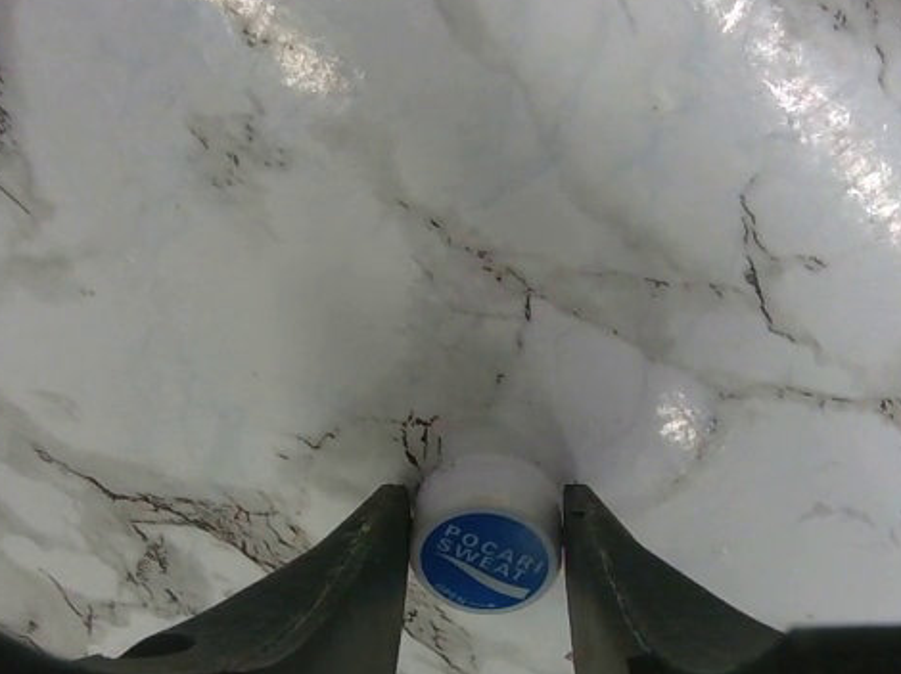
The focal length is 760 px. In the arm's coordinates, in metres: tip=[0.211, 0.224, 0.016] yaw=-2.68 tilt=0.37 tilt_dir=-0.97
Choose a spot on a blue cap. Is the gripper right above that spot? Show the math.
Blue cap: pixel (485, 550)
Going straight down, the gripper lands at: (484, 503)
Error right in the image ≈ 0.001 m
Error up in the image ≈ -0.003 m
Image right, in the arm's axes = (cos(yaw), sin(yaw)) = (cos(-2.68), sin(-2.68)) = (-0.895, -0.445)
Image up, in the arm's axes = (-sin(yaw), cos(yaw)) = (0.445, -0.895)
Move = error right * image right + error up * image up = 0.001 * (-0.895, -0.445) + (-0.003) * (0.445, -0.895) = (-0.002, 0.002) m
Goal = tip + move = (0.211, 0.224) + (-0.002, 0.002) = (0.209, 0.226) m
Length of the move = sqrt((-0.002)^2 + 0.002^2) = 0.003 m
Lined up (within 0.02 m)? 0.003 < 0.02, so yes
